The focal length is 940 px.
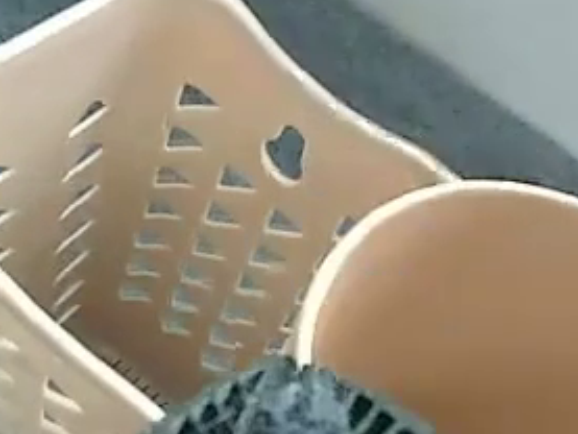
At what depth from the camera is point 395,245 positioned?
15.7 centimetres

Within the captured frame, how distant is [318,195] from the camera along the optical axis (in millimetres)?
204

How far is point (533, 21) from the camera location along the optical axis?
387 millimetres

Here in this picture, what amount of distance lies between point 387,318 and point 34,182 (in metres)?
0.08

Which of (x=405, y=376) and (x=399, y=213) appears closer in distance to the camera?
(x=399, y=213)

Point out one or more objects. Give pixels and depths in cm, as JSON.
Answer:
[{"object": "basket", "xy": [44, 59], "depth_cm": 17.6}, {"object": "paper cup", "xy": [566, 393], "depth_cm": 17.6}]

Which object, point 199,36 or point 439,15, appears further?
point 439,15

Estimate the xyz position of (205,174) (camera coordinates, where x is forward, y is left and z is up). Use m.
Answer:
(0.227, 0.020, 0.010)

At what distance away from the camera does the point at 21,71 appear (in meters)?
0.17

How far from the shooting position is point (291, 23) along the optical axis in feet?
1.36

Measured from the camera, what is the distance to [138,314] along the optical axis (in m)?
0.29

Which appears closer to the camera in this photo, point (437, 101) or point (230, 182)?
point (230, 182)

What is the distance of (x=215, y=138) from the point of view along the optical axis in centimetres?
21.6

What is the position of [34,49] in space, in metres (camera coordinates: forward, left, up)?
(0.171, 0.045, 0.030)

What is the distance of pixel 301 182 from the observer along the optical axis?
206mm

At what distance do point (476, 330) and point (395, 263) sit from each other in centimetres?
2.9

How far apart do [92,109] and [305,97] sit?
47 millimetres

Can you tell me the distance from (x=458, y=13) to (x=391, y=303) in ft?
0.86
